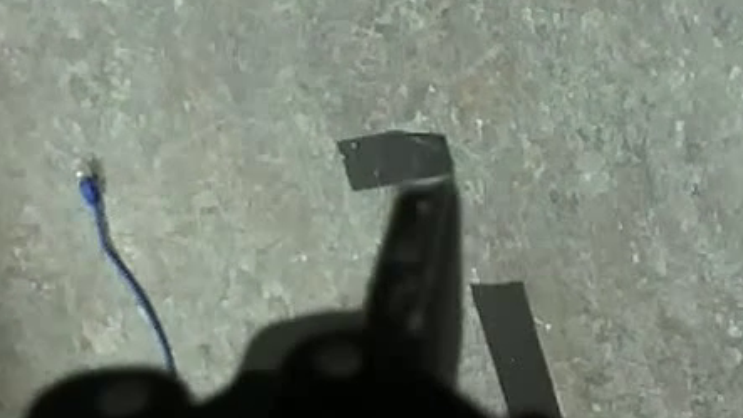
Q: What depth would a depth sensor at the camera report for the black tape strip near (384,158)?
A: About 42.7 inches
